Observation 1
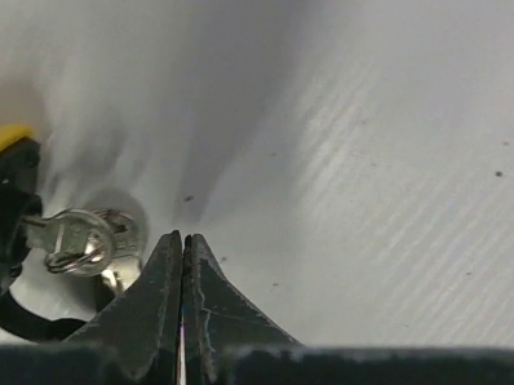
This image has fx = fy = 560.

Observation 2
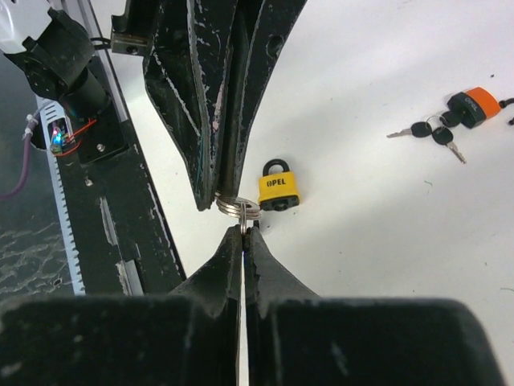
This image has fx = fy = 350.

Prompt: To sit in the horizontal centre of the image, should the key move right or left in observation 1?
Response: right

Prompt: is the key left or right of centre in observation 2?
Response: right

